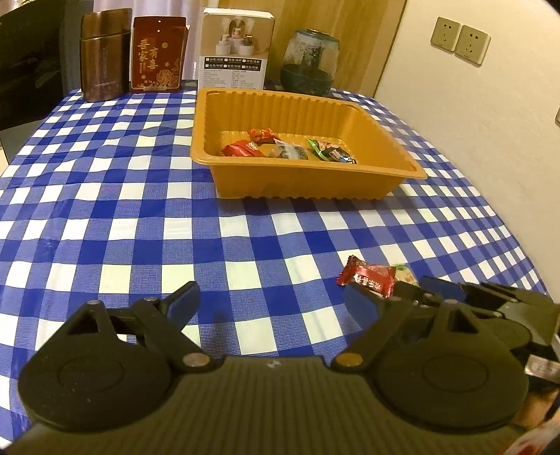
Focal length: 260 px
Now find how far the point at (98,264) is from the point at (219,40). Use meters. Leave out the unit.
0.432

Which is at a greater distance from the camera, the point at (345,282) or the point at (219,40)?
point at (219,40)

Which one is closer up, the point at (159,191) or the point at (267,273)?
point at (267,273)

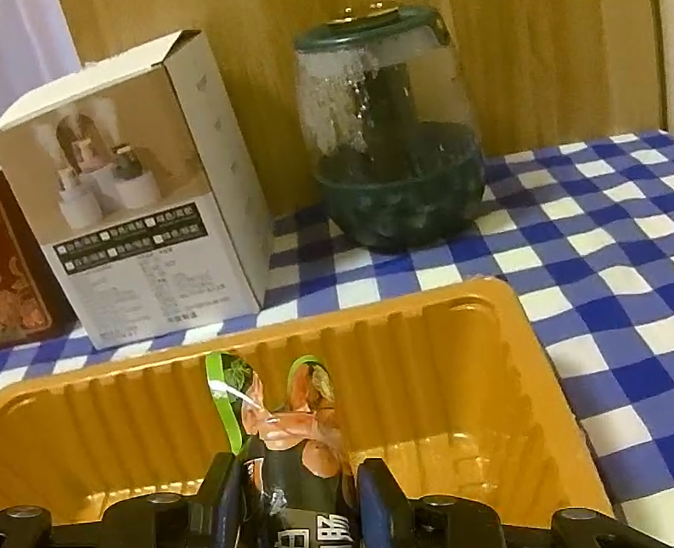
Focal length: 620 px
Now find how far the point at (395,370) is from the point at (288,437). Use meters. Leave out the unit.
0.154

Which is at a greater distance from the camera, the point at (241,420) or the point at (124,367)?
point at (124,367)

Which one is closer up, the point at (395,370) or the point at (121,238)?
point at (395,370)

